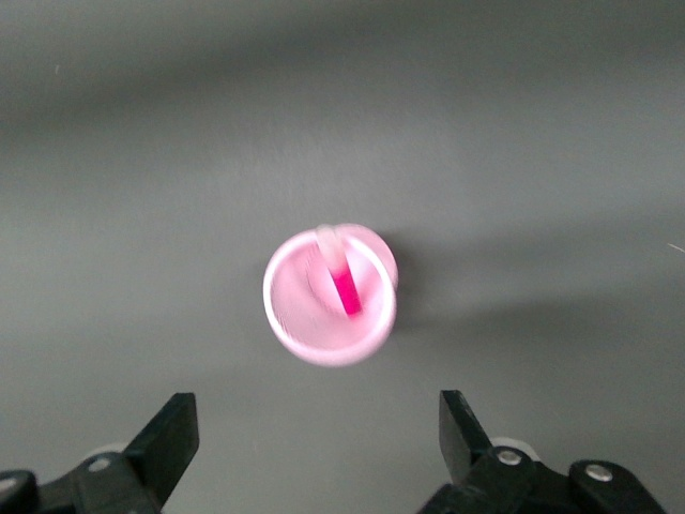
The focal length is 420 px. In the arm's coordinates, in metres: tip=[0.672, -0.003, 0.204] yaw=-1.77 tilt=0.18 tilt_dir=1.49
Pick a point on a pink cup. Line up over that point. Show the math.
Pink cup: pixel (313, 321)
Where the gripper would land: (368, 323)
Error right in the picture ~ -0.047 m
Error up in the picture ~ -0.004 m
Picture right, in the arm's axes = (cos(yaw), sin(yaw)) = (cos(-1.77), sin(-1.77)) = (-0.198, -0.980)
Picture up, in the arm's axes = (-sin(yaw), cos(yaw)) = (0.980, -0.198)
Move = error right * picture right + error up * picture up = -0.047 * (-0.198, -0.980) + (-0.004) * (0.980, -0.198) = (0.005, 0.047) m
New position = tip + move = (0.672, -0.003) + (0.005, 0.047) = (0.677, 0.044) m
Length of the move = sqrt(0.005**2 + 0.047**2) = 0.047 m
Already lined up (within 0.02 m)? 0.047 >= 0.02, so no
